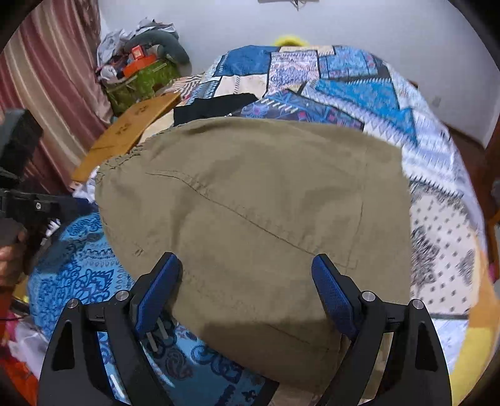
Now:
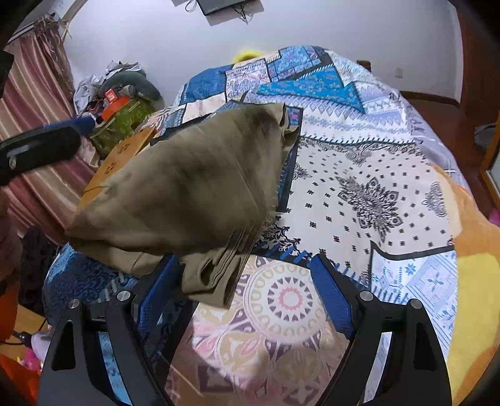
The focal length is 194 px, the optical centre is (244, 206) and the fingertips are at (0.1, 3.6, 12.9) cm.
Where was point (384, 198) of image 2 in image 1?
[425, 250]
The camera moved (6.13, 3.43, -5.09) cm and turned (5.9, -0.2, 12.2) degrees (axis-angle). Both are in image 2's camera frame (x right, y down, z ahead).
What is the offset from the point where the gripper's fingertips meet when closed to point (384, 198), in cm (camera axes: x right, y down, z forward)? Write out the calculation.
In image 1: (425, 250)
Lens distortion: too large to triangulate
Estimated depth: about 21.1 cm
Right of the camera: about 18.8 cm
Down from the camera: about -1.2 cm
Offset = (right, down, depth) - fingertips = (18.8, -1.2, 21.1) - (0.1, 3.6, 12.9) = (18.7, -4.8, 8.2) cm
Between the fingers? no
